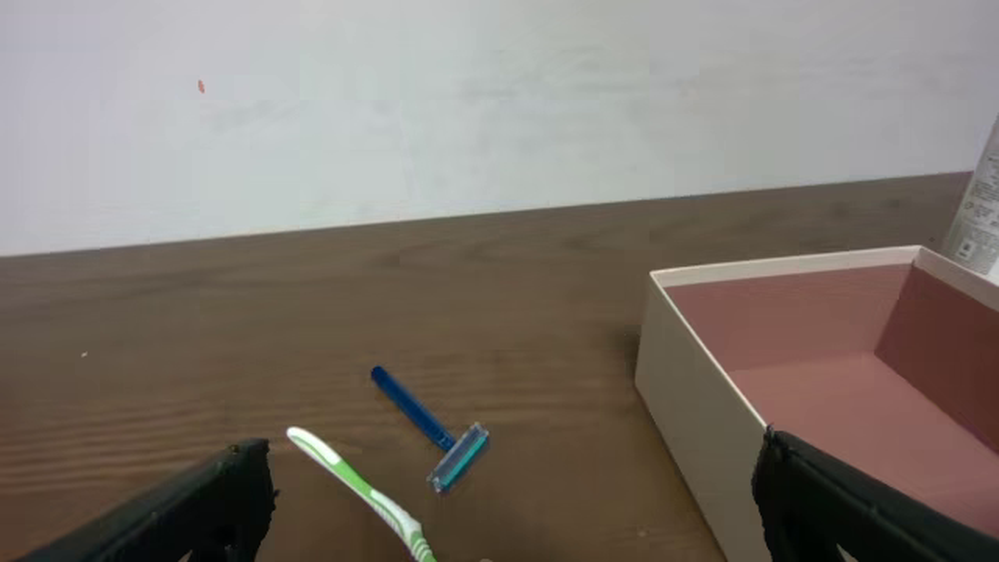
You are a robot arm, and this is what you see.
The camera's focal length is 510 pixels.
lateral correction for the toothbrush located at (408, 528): Left.
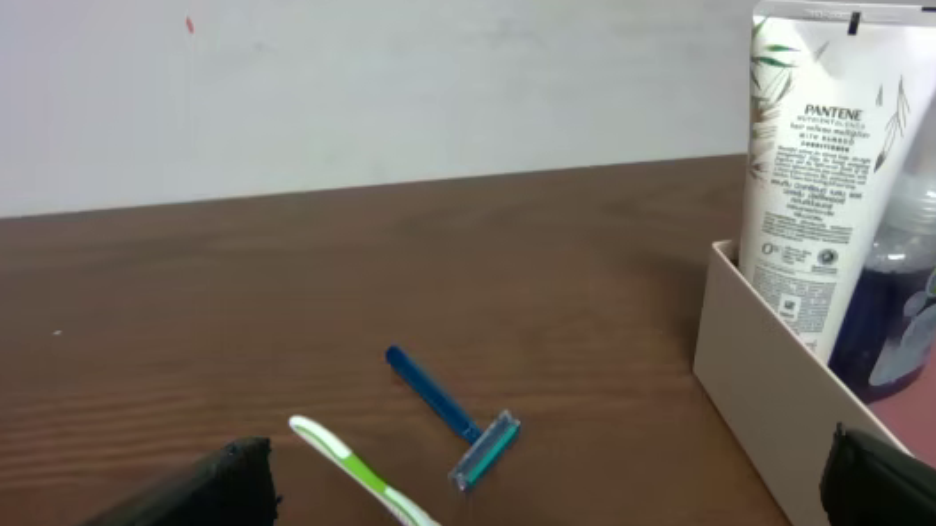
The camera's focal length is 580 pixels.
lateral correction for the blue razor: Left.
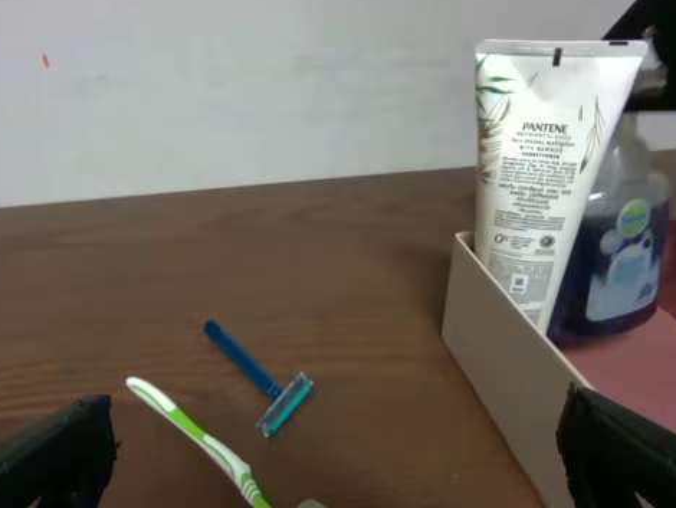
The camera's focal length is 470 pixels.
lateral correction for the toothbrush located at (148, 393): Left.
